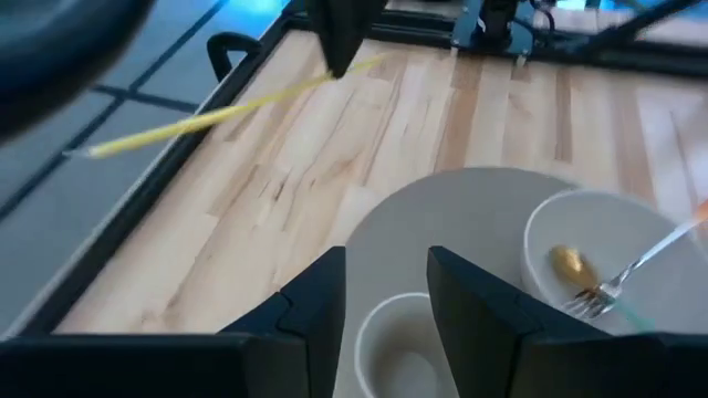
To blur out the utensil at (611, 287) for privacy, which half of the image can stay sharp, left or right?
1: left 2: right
1: left

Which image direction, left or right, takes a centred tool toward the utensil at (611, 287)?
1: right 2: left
1: right

